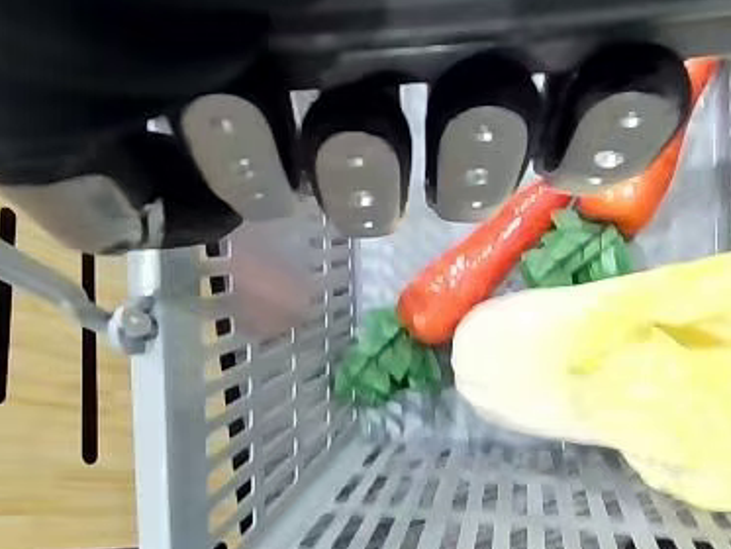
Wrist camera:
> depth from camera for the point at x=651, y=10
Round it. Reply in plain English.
The z-distance from the camera to the point at x=651, y=10 is 6 cm.
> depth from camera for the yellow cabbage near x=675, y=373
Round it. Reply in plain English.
The z-distance from the camera to the yellow cabbage near x=675, y=373 is 26 cm.
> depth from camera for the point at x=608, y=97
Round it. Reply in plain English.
The z-distance from the camera to the point at x=608, y=97 is 7 cm.
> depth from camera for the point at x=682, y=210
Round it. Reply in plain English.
The z-distance from the camera to the point at x=682, y=210 is 31 cm.
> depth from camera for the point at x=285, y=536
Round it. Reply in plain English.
The z-distance from the camera to the point at x=285, y=536 is 26 cm.
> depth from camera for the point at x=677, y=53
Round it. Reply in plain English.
The z-distance from the camera to the point at x=677, y=53 is 7 cm.
